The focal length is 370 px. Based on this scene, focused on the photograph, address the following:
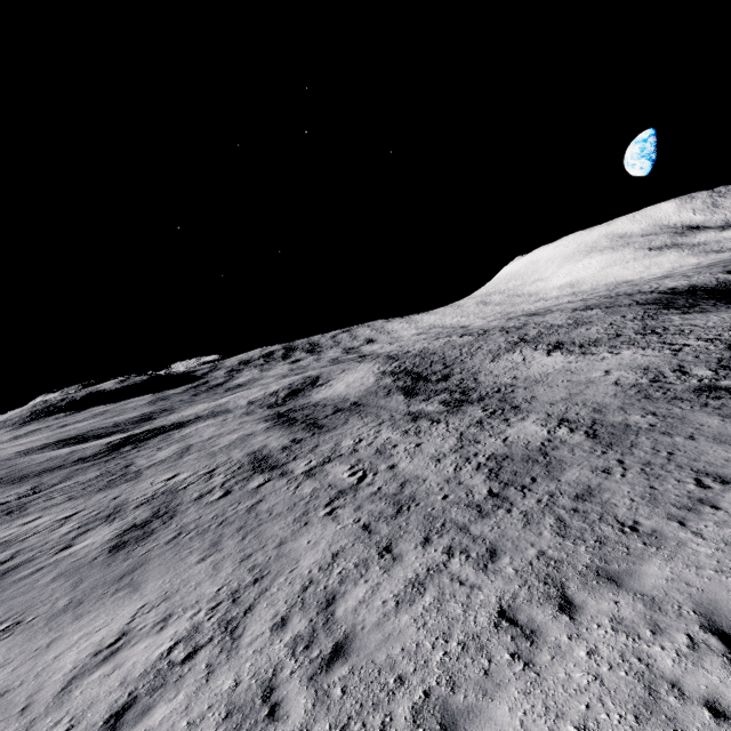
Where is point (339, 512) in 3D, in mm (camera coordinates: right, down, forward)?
(-959, 5474, 13633)

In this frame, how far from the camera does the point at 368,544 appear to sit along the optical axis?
1062cm

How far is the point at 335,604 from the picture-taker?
8172mm

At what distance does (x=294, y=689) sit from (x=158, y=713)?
2.53m

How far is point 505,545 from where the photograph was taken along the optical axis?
8820 millimetres

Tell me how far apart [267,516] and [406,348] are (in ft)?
220

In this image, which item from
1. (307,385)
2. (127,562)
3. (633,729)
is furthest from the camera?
(307,385)

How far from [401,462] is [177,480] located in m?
15.8

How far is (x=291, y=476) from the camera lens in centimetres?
1962

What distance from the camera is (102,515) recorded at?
67.1ft

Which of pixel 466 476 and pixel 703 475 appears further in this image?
pixel 466 476

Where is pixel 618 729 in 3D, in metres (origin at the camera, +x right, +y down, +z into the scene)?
(2.89, 4.15, 4.17)

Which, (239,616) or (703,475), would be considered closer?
(239,616)

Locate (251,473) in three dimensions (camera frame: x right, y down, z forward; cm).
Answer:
(-686, 652, 2206)

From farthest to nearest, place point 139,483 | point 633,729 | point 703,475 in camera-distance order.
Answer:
point 139,483 > point 703,475 > point 633,729

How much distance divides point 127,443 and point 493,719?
164 feet

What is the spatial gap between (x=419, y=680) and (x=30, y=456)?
65.3m

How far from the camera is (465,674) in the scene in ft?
18.0

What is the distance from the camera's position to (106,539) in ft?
54.7

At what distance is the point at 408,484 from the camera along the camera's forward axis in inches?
583

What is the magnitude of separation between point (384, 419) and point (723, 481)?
20733mm

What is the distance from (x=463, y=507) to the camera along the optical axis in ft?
38.0

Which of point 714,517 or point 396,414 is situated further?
point 396,414
